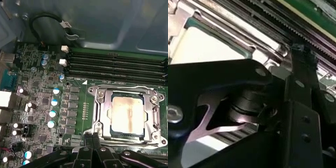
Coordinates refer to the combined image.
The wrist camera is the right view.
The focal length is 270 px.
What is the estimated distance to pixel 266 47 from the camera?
0.16 meters

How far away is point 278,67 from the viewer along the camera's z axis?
134 mm

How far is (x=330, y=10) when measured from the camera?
0.12 m

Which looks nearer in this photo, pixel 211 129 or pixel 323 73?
pixel 211 129

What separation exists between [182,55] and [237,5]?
0.05 m

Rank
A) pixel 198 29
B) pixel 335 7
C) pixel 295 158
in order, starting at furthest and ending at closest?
pixel 198 29, pixel 335 7, pixel 295 158

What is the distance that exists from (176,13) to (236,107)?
0.238 ft

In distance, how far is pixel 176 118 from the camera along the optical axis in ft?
0.24

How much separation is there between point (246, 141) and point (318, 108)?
0.04 meters

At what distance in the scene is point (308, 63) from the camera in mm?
137

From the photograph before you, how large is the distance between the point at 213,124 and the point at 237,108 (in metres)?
0.01

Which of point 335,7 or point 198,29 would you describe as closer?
point 335,7

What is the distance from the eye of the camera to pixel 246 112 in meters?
0.11

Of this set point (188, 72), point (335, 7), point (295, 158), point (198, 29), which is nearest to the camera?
point (295, 158)

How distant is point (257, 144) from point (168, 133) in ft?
0.09

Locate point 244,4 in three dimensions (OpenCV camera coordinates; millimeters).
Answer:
(-4, -41, 138)

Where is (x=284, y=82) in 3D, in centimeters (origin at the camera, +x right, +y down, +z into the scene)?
(1.5, -0.1, 12.1)

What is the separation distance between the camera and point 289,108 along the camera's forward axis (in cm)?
9.3

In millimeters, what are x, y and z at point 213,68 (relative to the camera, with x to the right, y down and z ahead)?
(-14, -6, 103)

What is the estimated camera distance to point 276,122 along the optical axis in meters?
0.10

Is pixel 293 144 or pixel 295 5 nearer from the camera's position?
pixel 293 144

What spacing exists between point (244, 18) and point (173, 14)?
0.04 metres

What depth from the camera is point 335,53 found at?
5.77 inches
